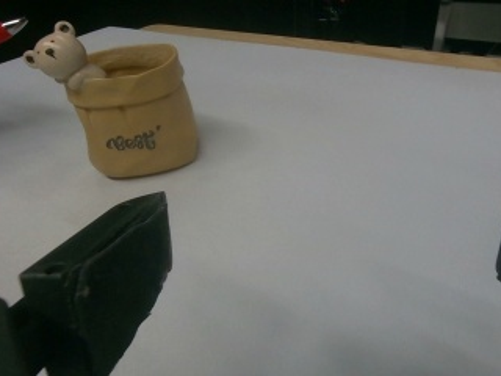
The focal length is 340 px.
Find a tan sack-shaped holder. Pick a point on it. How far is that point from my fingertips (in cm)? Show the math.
Where the fingertips would meet: at (325, 207), depth ≈ 11.2 cm
Tan sack-shaped holder: at (132, 105), depth ≈ 22.0 cm
Ahead = object depth − fingertip depth = 22.0 − 11.2 = 10.8 cm
Right of the fingertips ≈ -11.7 cm
Down from the fingertips ≈ -6.0 cm
Straight-line distance = √(ahead² + right² + down²) = √(10.8² + (-11.7)² + (-6.0)²) = 17.0 cm
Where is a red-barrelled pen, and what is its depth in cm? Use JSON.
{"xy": [2, 30], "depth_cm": 26.1}
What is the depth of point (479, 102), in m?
0.31
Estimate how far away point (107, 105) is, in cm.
21.7
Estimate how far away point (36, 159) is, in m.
0.29
